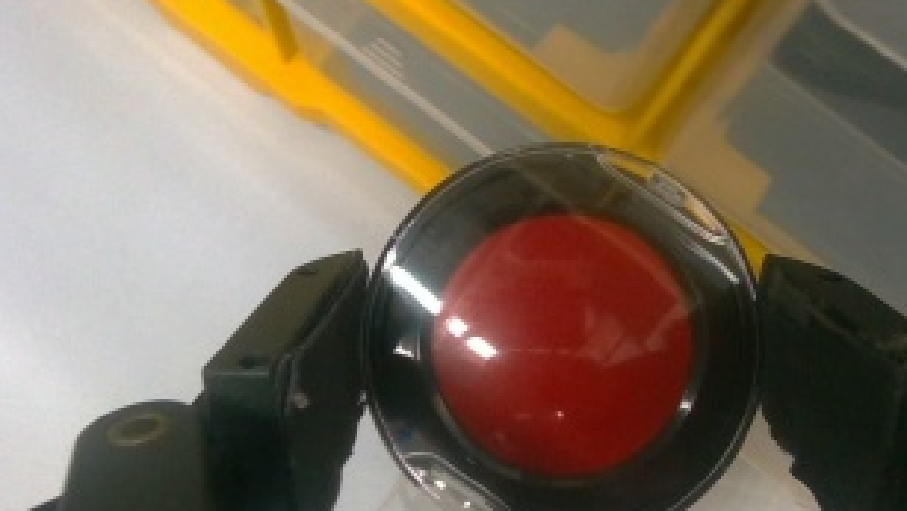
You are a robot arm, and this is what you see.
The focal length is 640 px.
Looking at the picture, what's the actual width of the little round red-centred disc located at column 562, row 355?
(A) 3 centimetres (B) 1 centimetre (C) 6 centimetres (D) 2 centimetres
(A) 3 centimetres
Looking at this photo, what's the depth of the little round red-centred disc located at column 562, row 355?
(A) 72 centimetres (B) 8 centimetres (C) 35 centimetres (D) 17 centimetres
(B) 8 centimetres
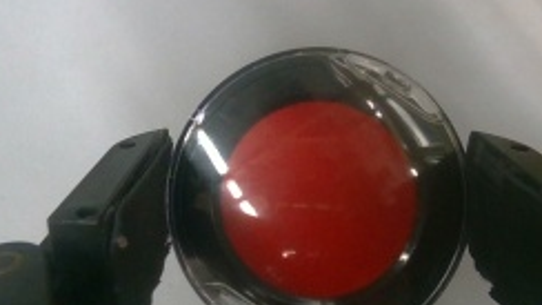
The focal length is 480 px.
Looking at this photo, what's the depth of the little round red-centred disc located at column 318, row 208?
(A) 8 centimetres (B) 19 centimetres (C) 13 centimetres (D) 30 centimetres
(A) 8 centimetres
